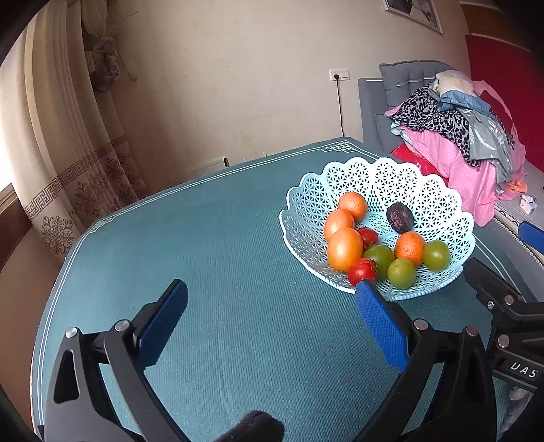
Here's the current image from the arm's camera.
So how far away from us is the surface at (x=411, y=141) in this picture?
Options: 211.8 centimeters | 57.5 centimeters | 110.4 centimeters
110.4 centimeters
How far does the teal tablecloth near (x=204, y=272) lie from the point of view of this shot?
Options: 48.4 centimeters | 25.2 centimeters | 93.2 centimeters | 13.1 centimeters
25.2 centimeters
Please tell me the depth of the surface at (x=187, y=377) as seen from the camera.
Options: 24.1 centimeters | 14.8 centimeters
14.8 centimeters
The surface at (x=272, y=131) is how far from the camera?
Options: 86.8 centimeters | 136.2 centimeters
136.2 centimeters
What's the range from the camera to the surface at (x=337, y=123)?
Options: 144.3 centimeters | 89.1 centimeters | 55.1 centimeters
144.3 centimeters
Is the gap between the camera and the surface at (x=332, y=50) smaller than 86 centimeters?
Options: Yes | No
No
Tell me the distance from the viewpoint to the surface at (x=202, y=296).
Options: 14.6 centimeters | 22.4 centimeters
22.4 centimeters
